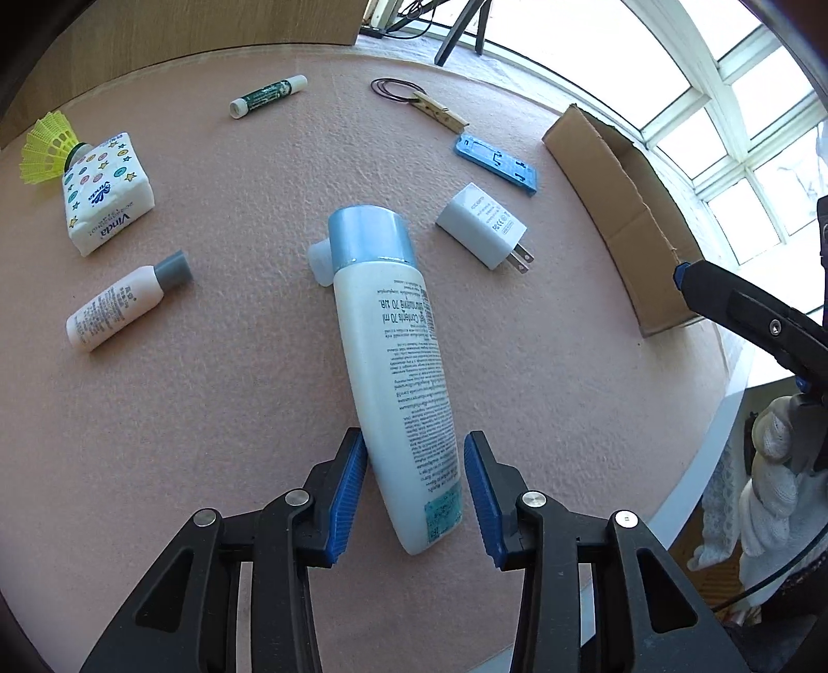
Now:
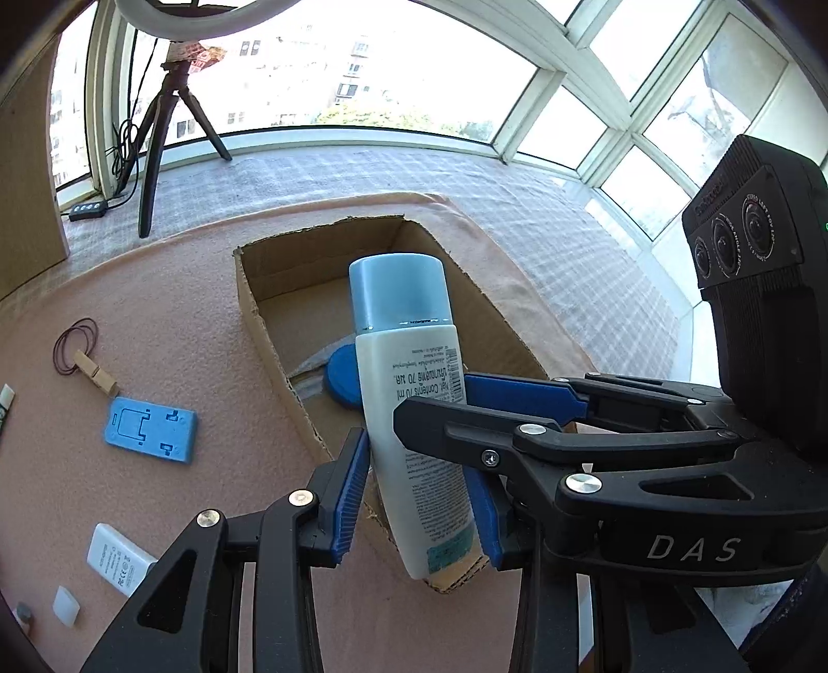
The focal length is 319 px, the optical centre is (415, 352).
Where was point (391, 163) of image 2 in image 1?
hidden
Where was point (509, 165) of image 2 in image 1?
[649, 153]
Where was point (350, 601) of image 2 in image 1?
[622, 333]
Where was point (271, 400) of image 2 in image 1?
[572, 194]
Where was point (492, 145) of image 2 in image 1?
[641, 132]
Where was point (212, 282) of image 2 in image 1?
[514, 117]
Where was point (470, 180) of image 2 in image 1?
hidden
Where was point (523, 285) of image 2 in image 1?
hidden
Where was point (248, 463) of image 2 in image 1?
[567, 217]
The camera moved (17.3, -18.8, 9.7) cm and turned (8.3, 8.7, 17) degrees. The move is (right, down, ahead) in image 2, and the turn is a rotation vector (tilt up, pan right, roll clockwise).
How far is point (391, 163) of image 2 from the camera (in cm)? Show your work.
In image 1: hidden, so can't triangulate
Estimated depth: about 48.5 cm
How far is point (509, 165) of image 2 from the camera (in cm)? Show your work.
In image 1: (649, 153)
Lens distortion: too large to triangulate
Estimated depth: about 75.8 cm
